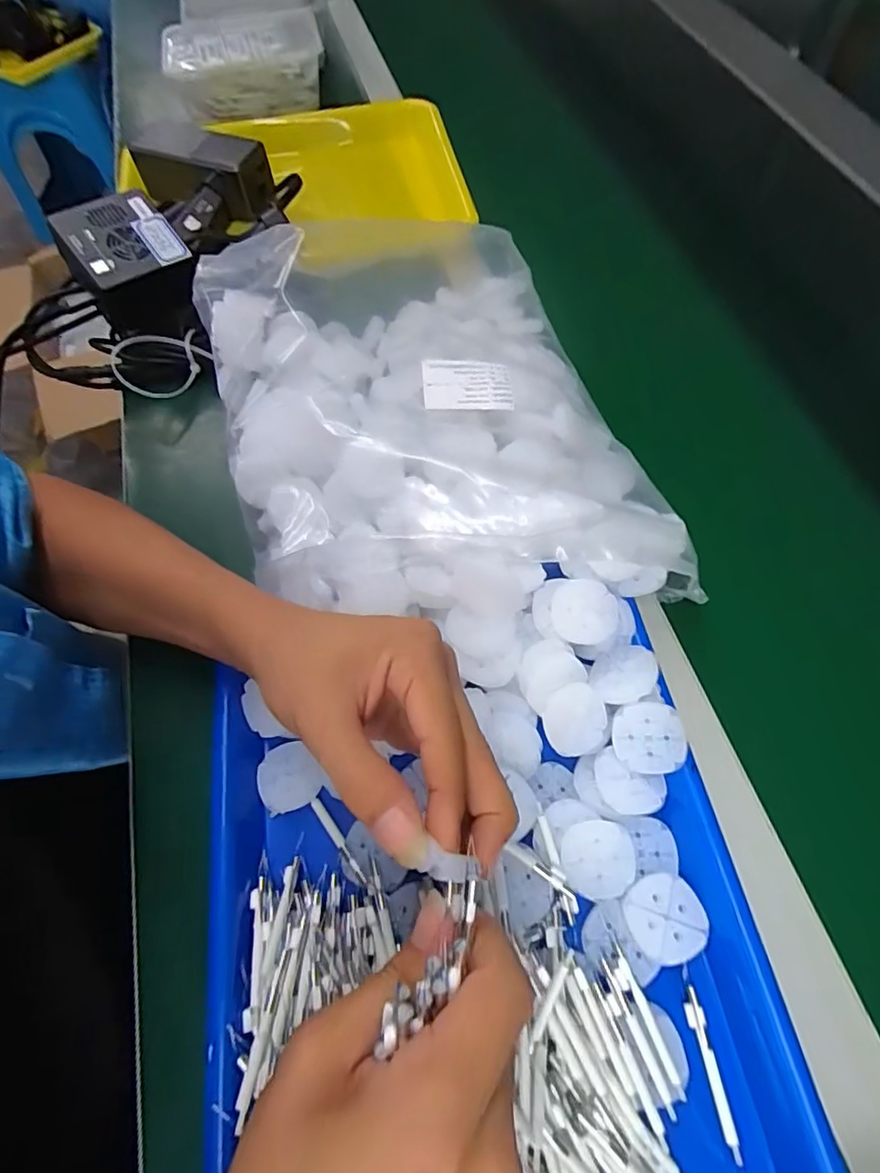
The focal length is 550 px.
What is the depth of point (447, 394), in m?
0.337
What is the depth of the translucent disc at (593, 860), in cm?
27.3
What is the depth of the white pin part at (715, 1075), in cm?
24.3
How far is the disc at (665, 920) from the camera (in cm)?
26.2
